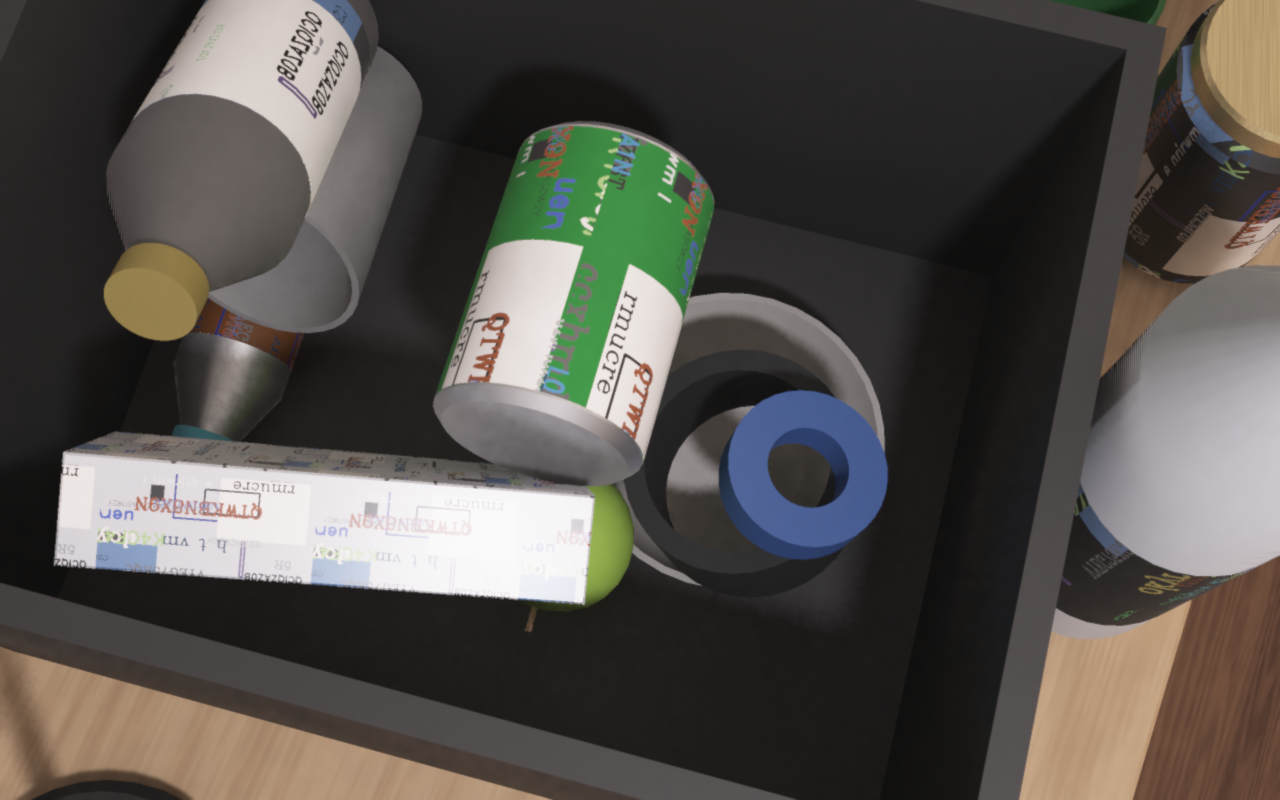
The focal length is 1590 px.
**Question:** Which one is closer to the lens, the box @ <321, 518> or point <465, 216>, in this image?
**Answer:** the box @ <321, 518>

**Question:** Give the depth of the bottle @ <230, 152> relative to the camera.
**Answer:** 52.5 centimetres

**Question:** Identify whichever of the can @ <577, 305> and point <1130, 252> lies farther from the camera.
**Answer:** point <1130, 252>

**Question:** Quick sanity check: point <835, 427> more than 47 centimetres out from the camera?
**Answer:** yep

